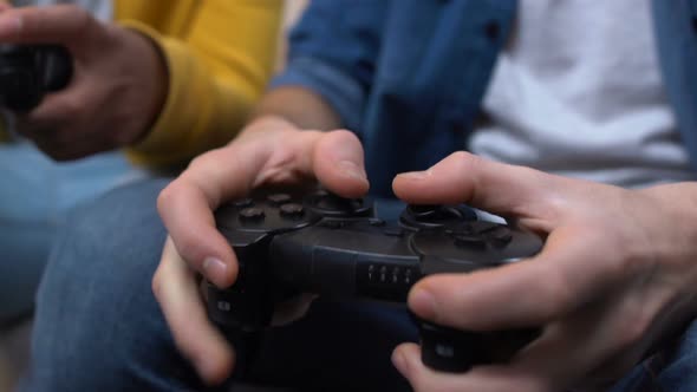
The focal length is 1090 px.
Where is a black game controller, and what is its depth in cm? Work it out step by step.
Position in the image: (362, 263)
Opposite edges: (220, 230), (534, 254)
Apparent size = sqrt((534 - 220)**2 + (254 - 230)**2) = 315 px
True size ~ 14.5 cm
Depth = focal length * true size / apparent size = 1090 * 14.5 / 315 = 50.2 cm
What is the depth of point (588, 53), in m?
0.709
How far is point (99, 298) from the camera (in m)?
0.604
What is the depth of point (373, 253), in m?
0.483
